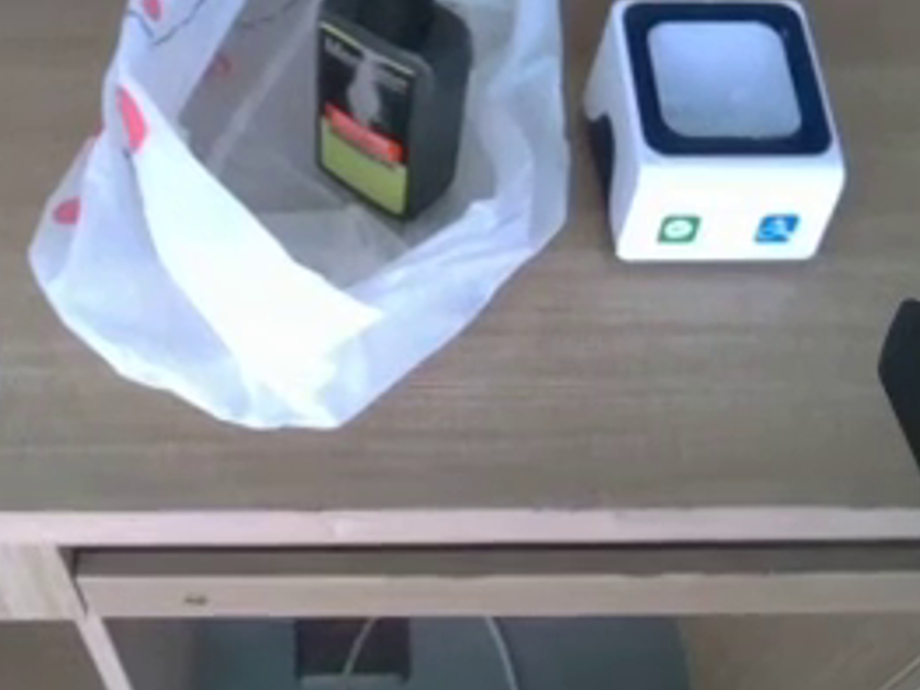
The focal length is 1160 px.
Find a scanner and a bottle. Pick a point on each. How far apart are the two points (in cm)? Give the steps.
Scanner: pixel (722, 127), depth: about 47.9 cm
Bottle: pixel (386, 82), depth: about 45.7 cm
Difference in the image plane: about 14.1 cm
Depth difference = 47.9 - 45.7 = 2.2 cm
Distance = sqrt(difference in the image plane^2 + depth difference^2) = sqrt(14.1^2 + 2.2^2) = 14.3 cm
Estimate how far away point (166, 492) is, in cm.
43.9
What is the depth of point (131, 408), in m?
0.46
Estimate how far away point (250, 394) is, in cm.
42.4
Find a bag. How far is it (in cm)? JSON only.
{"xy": [257, 274], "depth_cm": 39.5}
